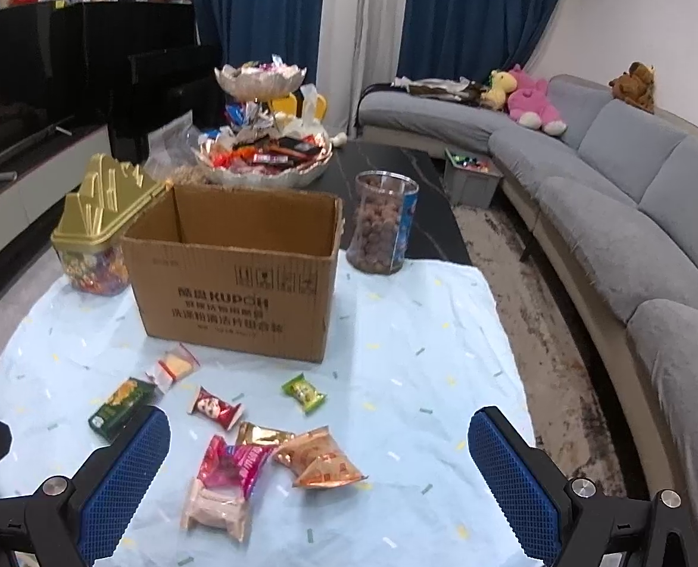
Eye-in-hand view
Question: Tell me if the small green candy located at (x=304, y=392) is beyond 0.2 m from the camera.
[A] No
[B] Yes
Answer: B

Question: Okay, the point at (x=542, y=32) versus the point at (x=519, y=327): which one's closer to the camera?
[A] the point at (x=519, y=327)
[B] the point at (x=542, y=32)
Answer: A

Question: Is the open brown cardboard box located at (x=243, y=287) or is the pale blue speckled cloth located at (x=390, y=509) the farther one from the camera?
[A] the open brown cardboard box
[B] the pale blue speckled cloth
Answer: A

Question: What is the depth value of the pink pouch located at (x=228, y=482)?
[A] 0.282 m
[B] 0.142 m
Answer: A

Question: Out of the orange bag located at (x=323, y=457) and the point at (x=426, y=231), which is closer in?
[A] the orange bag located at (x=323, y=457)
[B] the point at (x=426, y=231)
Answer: A

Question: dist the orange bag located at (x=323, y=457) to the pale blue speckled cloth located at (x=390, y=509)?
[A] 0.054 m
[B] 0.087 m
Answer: B

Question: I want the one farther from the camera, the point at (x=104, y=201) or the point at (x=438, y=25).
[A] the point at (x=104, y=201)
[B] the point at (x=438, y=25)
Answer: B

